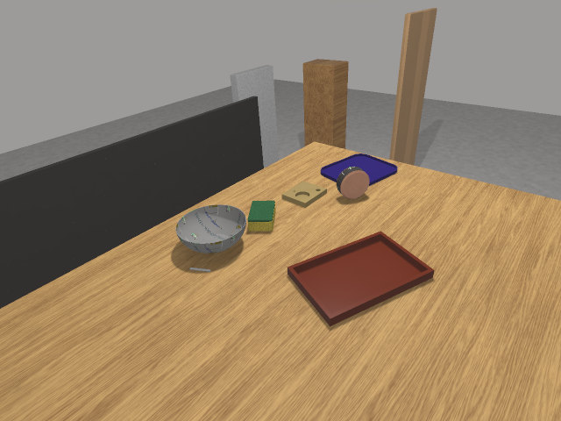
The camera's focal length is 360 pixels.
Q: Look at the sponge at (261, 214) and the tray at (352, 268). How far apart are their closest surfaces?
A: 15.5 centimeters
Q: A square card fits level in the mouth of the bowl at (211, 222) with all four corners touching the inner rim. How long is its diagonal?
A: 15.5 centimeters
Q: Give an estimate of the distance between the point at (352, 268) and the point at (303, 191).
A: 32.8 centimeters
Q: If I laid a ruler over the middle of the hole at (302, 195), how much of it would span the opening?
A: 4.0 centimeters
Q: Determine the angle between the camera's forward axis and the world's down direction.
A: 58 deg
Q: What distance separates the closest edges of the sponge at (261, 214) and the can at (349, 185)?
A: 17.6 centimeters
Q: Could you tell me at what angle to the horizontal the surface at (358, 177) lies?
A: 89 deg
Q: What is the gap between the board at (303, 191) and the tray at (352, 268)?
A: 20.6 centimeters
